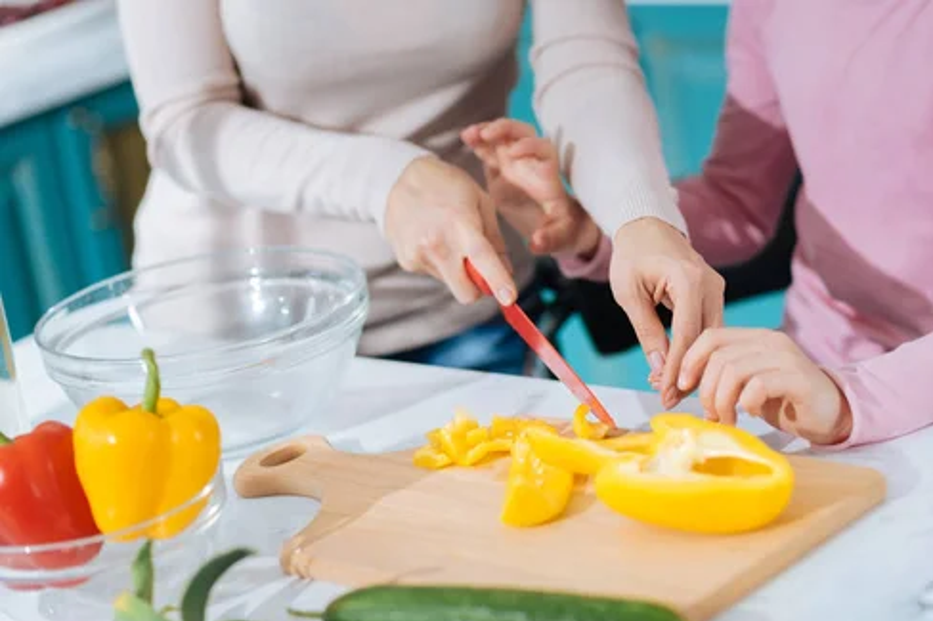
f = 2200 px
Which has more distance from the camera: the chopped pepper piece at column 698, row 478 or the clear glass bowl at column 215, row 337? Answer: The clear glass bowl.
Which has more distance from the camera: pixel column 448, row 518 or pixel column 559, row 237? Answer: Pixel column 559, row 237.
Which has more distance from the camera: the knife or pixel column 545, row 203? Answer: Pixel column 545, row 203.
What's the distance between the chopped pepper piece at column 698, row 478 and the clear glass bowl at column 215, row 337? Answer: About 0.53 m.
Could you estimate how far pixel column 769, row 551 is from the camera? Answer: About 1.19 m.
